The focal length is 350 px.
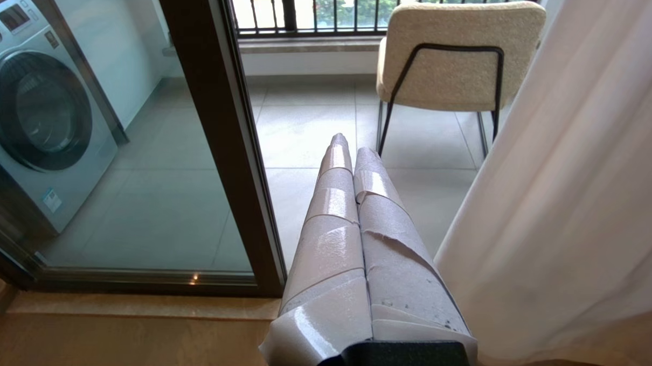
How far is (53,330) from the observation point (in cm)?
120.4

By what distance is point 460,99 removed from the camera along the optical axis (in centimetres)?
136.5

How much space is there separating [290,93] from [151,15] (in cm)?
175.6

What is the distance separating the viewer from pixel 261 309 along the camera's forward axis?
4.080 ft

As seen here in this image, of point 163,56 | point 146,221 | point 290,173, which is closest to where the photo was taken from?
point 163,56

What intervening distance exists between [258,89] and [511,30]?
163.1 cm

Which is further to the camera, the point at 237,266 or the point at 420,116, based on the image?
the point at 420,116

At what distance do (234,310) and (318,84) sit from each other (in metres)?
1.618

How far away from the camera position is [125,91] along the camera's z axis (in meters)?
0.683

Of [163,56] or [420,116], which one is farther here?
[420,116]

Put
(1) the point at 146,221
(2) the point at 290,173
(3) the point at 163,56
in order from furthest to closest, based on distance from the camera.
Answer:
1. (2) the point at 290,173
2. (1) the point at 146,221
3. (3) the point at 163,56

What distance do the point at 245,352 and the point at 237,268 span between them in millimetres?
280

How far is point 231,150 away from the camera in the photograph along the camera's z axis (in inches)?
28.31

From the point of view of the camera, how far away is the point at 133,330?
1.197m

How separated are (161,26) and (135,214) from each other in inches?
24.22

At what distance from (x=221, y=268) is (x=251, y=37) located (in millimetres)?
1669

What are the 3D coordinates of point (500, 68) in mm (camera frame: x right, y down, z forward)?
(600, -396, 1201)

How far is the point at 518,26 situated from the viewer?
3.539ft

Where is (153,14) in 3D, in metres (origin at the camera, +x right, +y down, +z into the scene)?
(-0.284, -0.277, 0.565)

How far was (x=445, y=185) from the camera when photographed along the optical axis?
1704 mm

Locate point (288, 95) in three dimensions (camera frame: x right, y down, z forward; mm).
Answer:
(-255, -572, 2286)

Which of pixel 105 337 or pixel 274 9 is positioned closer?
pixel 105 337

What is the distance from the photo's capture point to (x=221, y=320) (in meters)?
1.215
